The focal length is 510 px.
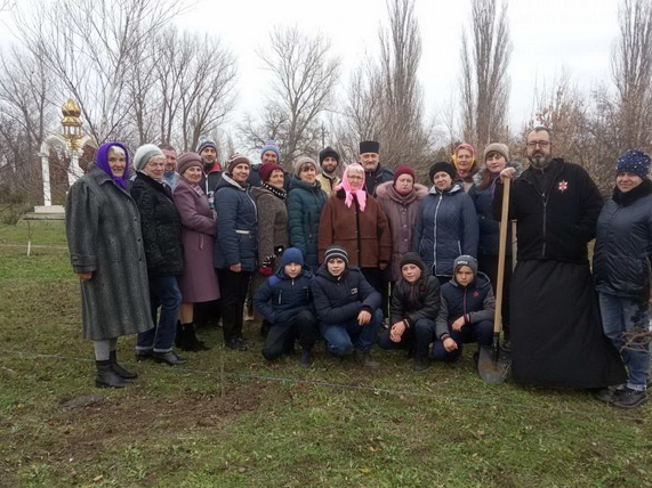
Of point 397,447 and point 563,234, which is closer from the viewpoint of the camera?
point 397,447

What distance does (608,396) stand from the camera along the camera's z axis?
4120mm

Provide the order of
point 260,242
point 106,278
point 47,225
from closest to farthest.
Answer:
point 106,278 → point 260,242 → point 47,225

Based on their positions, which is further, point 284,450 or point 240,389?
point 240,389

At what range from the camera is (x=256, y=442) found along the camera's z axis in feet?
11.0

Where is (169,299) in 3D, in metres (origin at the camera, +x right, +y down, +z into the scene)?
(-1.46, 0.52, 4.81)

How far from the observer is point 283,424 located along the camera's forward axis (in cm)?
360

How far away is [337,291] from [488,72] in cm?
1785

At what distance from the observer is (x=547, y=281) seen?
4.31 metres

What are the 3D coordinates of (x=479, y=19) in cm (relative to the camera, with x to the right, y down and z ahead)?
(623, -912, 2087)

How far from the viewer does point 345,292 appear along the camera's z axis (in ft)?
16.0

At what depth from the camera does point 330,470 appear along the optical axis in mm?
3037

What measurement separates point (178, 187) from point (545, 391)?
3.82 meters

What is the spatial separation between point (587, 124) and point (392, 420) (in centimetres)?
1259

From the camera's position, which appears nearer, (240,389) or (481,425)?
(481,425)

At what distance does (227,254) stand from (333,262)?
1.08 metres

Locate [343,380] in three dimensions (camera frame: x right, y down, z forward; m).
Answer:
(0.15, 1.21, 4.53)

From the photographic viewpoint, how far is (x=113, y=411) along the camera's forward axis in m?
3.91

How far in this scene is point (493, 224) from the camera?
5120 millimetres

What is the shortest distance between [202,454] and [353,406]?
3.99 feet

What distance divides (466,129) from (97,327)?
55.3 ft

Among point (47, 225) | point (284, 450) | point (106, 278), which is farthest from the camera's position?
point (47, 225)

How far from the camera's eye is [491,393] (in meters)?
4.22
